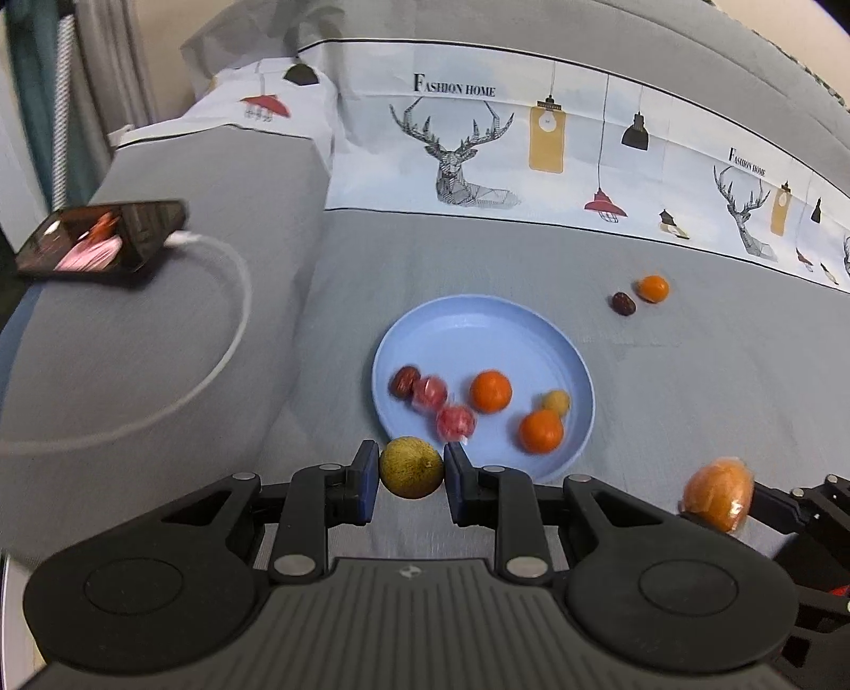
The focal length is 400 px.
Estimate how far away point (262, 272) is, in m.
0.270
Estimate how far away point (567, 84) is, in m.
0.492
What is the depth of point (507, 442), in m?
0.327
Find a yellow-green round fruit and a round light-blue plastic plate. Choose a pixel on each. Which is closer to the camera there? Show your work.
Yellow-green round fruit: at (412, 467), depth ≈ 13.3 cm
Round light-blue plastic plate: at (577, 372), depth ≈ 35.8 cm
Compare the depths: 13.3 < 35.8
Closer: yellow-green round fruit
